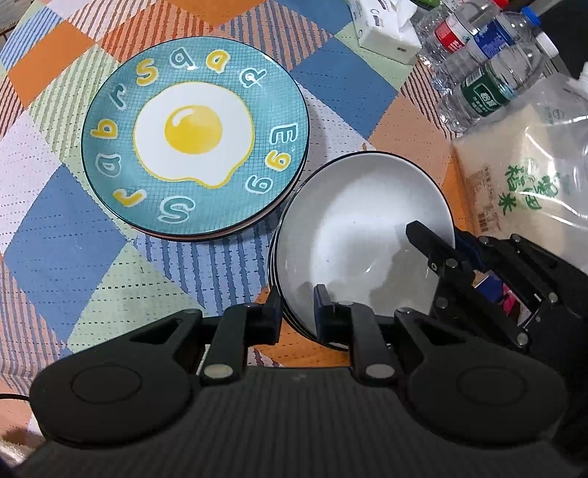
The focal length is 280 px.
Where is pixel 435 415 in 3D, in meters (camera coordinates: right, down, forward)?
(0.029, 0.037, 0.042)

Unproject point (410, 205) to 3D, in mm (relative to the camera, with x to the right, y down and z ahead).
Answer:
(79, -23, 175)

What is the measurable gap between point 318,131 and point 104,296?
0.267 meters

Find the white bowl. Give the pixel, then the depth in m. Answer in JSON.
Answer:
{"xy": [353, 236], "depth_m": 0.187}

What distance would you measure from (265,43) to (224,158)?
186 mm

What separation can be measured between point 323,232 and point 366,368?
0.124 meters

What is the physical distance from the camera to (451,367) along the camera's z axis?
2.21 inches

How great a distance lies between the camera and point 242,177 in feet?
0.728

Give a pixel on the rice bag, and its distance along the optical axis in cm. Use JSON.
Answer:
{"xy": [522, 173], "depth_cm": 21.9}

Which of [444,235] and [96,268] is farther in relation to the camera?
[96,268]

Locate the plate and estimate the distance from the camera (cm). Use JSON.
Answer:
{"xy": [194, 144], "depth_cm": 21.4}

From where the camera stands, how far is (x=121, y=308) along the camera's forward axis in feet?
0.647

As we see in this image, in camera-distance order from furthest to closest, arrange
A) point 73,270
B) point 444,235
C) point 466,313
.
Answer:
point 73,270 > point 444,235 > point 466,313

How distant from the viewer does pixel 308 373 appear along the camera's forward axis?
6.1 centimetres

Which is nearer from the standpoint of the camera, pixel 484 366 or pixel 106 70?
pixel 484 366

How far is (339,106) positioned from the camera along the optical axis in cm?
29.2

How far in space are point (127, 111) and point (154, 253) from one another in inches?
5.17

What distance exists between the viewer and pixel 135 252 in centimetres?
20.9

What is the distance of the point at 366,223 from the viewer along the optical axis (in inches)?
7.31

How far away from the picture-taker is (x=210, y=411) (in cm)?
4.7
